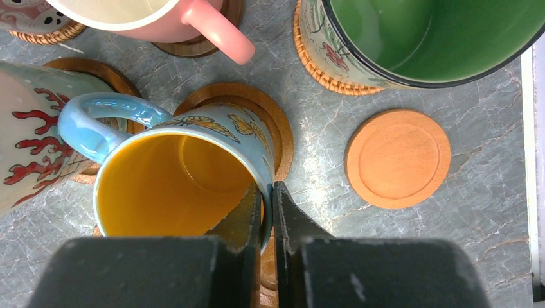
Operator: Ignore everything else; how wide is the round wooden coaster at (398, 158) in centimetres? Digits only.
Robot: 8.8
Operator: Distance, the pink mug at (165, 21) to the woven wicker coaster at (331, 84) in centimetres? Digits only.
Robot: 13.9
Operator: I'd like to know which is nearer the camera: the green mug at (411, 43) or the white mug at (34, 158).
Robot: white mug
